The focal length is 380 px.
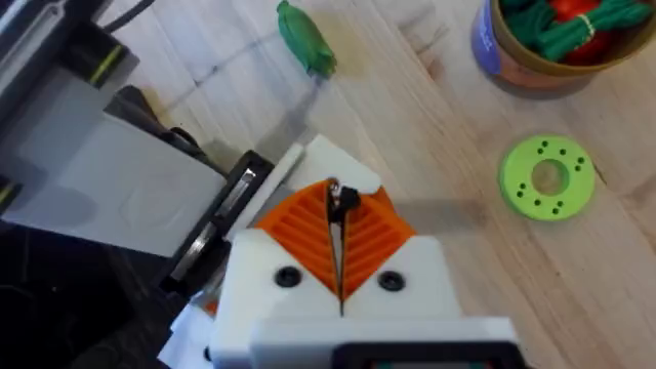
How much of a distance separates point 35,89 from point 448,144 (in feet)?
1.169

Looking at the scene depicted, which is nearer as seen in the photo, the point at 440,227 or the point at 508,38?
the point at 508,38

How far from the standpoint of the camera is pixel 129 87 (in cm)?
43.4

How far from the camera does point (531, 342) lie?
39.0 centimetres

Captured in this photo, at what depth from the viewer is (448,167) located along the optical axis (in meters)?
0.406

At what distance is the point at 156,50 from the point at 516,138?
1.377 ft

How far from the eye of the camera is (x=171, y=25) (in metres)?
0.441

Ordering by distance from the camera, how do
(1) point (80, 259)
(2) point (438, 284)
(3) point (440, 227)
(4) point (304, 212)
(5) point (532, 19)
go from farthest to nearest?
(1) point (80, 259), (3) point (440, 227), (5) point (532, 19), (4) point (304, 212), (2) point (438, 284)

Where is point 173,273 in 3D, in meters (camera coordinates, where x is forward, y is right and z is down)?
(0.221, -0.094, 0.056)

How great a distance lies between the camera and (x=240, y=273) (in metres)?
0.142

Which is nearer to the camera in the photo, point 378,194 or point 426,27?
point 378,194

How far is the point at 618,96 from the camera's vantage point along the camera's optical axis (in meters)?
0.395

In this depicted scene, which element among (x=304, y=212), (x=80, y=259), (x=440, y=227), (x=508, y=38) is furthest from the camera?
(x=80, y=259)

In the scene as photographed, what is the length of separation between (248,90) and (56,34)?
304 mm

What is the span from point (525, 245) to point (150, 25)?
49.1 cm

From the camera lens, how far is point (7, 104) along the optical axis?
13.3 cm

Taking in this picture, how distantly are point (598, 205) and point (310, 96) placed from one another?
1.072 feet

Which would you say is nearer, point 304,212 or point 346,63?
point 304,212

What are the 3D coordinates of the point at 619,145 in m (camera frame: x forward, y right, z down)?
(0.392, 0.300, -0.035)

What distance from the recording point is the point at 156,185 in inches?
7.69

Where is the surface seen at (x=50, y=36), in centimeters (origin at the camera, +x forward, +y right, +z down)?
(12.8, -9.7, -4.9)

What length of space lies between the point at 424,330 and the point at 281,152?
33.6cm

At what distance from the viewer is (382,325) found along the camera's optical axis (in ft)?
0.350
